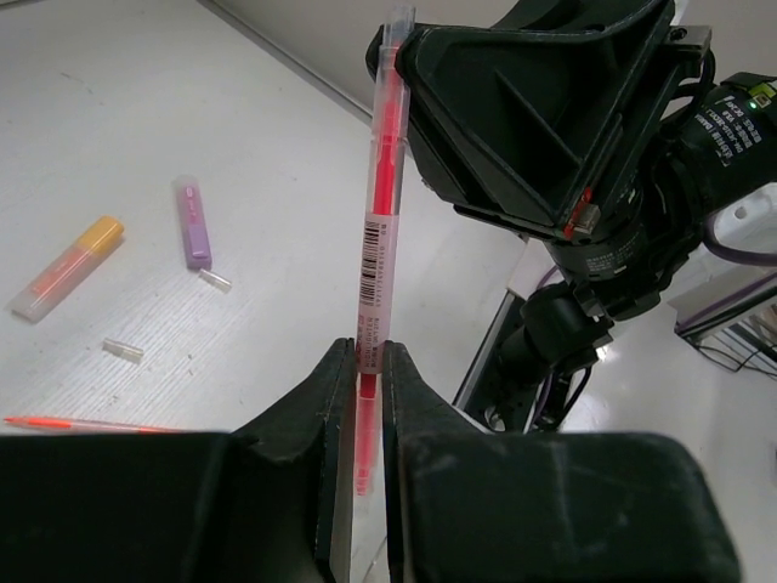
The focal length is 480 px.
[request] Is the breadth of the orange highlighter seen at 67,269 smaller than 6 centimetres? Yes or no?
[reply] Yes.
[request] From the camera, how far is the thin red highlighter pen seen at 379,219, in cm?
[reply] ~14 centimetres.
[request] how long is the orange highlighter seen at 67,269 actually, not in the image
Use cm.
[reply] ~12 centimetres.
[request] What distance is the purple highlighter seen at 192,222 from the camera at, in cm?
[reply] ~49 centimetres.
